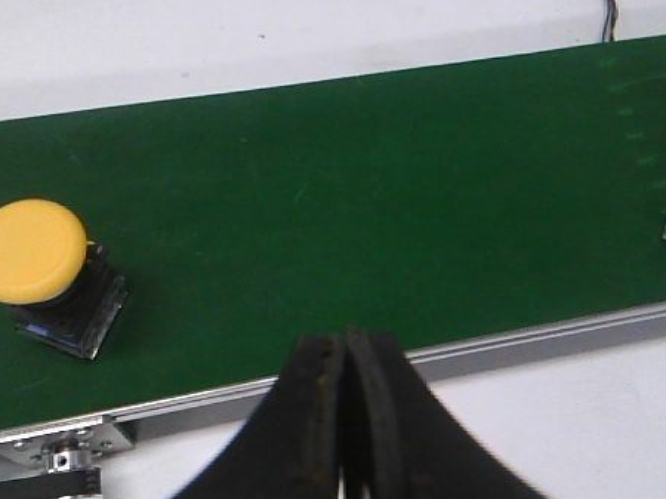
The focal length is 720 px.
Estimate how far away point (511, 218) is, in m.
0.345
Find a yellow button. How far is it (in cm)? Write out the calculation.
Position in the image: (28, 248)
Endpoints: (27, 200), (27, 302)
Size in the image = 302 - 200 = 102 px
Real size ≈ 3.6 cm
Depth = focal length * real size / size in the image = 720 * 3.6 / 102 = 25.4 cm
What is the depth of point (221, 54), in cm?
46.1
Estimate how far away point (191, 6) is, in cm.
47.6
